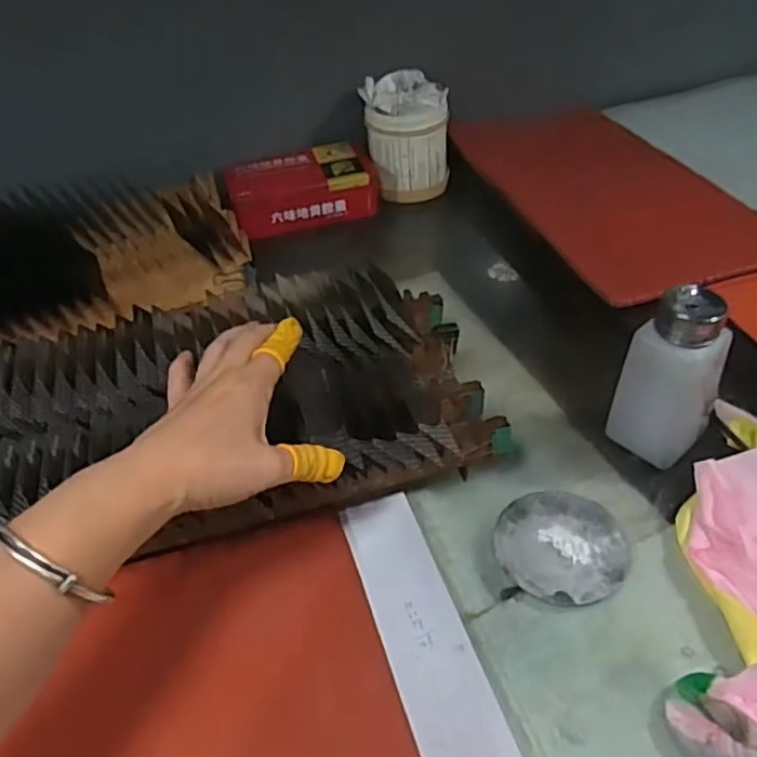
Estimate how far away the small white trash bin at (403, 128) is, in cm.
80.2
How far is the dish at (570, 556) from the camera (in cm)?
44.6
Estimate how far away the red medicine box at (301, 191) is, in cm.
78.6
